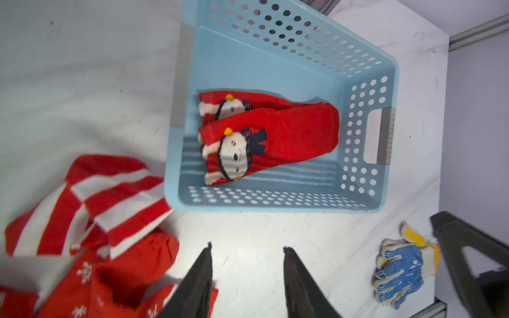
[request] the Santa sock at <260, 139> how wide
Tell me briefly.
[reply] My estimate is 3.2 in.
